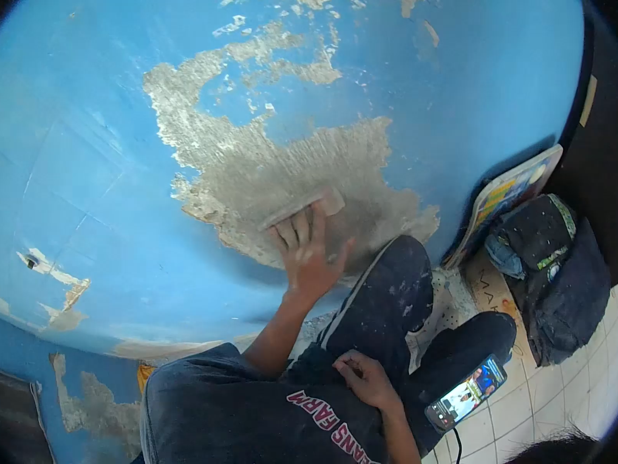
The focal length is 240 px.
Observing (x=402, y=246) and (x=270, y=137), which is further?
(x=402, y=246)

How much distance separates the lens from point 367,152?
283 millimetres

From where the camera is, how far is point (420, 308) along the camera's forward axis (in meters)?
0.761

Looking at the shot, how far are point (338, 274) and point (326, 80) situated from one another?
0.952 ft

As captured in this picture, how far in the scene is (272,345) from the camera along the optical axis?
38.3 cm

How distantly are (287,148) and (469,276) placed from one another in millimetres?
864

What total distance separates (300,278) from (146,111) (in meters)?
0.314

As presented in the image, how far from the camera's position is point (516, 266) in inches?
15.73

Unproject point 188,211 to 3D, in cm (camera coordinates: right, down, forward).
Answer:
(-15.5, -2.7, 27.7)

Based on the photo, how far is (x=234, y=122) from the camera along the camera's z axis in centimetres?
20.0

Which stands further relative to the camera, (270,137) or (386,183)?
(386,183)

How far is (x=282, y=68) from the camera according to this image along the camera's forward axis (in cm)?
16.9

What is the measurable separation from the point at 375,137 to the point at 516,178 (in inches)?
15.34

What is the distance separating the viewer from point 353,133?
0.253 meters

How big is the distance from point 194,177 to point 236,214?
0.285 ft

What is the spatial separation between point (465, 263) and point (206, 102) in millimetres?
986

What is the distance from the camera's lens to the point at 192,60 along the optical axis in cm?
13.6

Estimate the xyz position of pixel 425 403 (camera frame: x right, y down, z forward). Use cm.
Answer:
(21.5, 30.9, 30.7)

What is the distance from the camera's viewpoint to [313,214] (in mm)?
338

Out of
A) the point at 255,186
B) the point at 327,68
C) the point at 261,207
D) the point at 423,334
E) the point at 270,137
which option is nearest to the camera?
the point at 327,68

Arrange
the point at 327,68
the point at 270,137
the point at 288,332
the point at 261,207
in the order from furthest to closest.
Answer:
the point at 288,332 > the point at 261,207 > the point at 270,137 > the point at 327,68

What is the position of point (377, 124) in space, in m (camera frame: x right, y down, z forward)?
(0.080, -0.125, 0.248)

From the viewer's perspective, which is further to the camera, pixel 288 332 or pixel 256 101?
pixel 288 332
